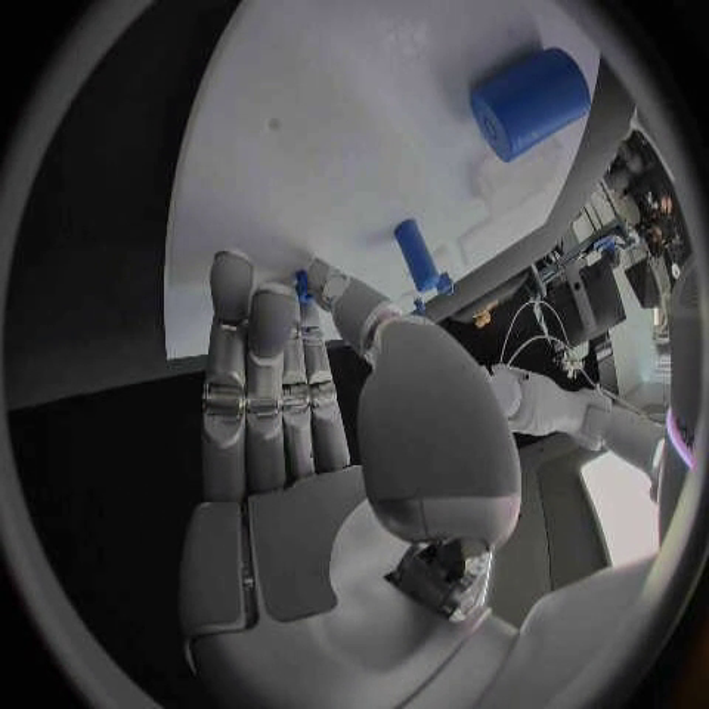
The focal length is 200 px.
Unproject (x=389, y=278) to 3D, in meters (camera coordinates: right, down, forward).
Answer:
(0.041, -0.065, 0.204)

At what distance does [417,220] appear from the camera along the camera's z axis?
0.131 metres

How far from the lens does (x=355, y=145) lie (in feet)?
0.214

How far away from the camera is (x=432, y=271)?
11.0 centimetres

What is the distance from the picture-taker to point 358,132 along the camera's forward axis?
6.0 centimetres

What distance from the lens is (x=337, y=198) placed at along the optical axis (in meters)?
0.087

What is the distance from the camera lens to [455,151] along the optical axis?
0.081 meters

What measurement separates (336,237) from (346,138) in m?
0.053

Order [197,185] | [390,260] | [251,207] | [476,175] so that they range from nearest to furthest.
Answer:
[197,185]
[251,207]
[476,175]
[390,260]

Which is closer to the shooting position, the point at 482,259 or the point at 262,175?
the point at 262,175

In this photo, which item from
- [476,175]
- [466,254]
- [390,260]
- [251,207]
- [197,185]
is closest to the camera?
[197,185]

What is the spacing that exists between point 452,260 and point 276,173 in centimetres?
23.4

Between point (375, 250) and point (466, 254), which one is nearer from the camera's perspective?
point (375, 250)

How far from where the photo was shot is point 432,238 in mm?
163

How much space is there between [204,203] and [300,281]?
7.1 cm

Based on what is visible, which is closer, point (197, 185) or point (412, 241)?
point (197, 185)

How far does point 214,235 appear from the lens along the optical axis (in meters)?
0.071

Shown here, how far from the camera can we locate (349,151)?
2.63 inches

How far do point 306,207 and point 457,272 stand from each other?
26.9 centimetres

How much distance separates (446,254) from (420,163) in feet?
0.477

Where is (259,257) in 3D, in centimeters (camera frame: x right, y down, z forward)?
(-5.1, -4.3, 9.9)

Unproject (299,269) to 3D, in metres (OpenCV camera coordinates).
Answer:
(-0.034, -0.045, 0.125)

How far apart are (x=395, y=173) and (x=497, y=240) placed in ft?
0.753
